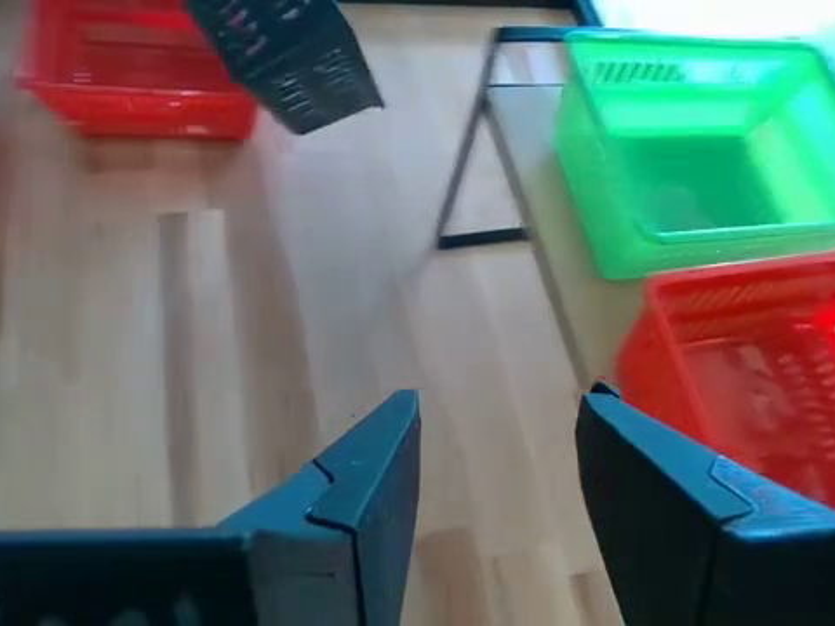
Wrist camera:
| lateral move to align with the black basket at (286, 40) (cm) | left: 9.2 |
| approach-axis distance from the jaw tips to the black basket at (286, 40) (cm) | 21.3 |
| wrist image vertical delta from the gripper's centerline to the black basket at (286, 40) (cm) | up: 8.5 |
